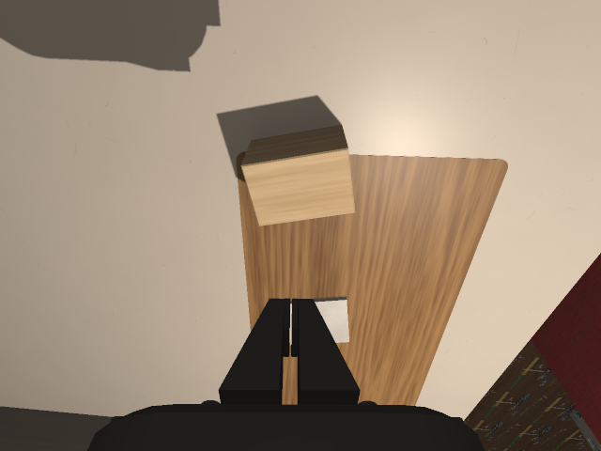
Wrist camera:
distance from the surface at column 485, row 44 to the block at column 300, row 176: 13.9 cm
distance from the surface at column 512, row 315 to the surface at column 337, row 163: 26.4 cm
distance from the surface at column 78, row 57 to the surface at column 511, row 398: 242.2 cm
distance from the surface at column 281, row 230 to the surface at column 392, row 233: 9.4 cm
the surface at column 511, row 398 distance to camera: 191.6 cm
